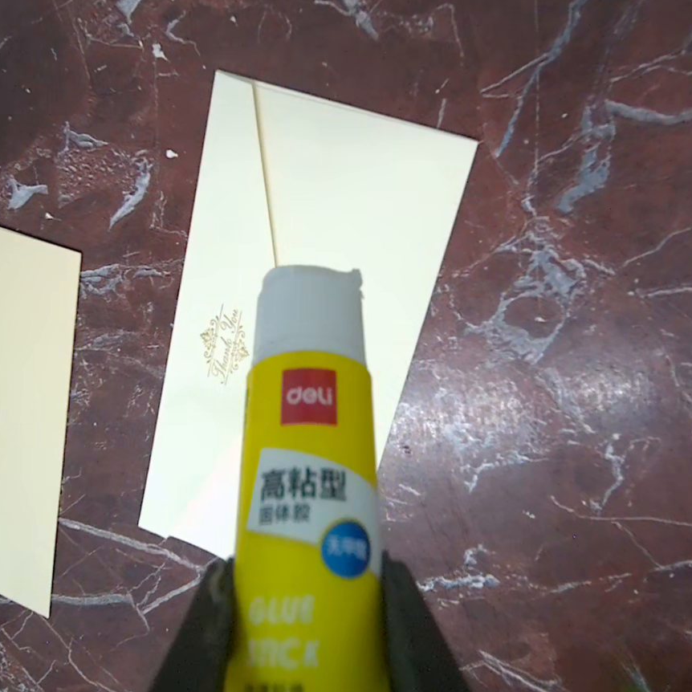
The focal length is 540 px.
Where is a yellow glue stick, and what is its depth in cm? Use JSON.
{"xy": [307, 680], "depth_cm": 7.2}
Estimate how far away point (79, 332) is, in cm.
27.9
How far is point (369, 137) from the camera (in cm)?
21.9
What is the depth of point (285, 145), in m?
0.23
